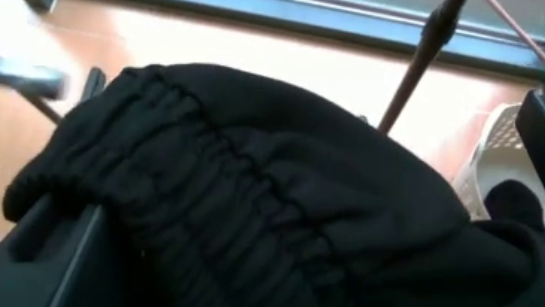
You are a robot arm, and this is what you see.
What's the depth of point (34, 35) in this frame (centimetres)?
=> 140.2
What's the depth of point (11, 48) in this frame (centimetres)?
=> 138.6
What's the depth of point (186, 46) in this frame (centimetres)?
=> 139.0
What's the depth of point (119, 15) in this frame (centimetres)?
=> 141.9
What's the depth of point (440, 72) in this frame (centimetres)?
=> 136.6
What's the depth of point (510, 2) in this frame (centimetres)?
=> 122.1
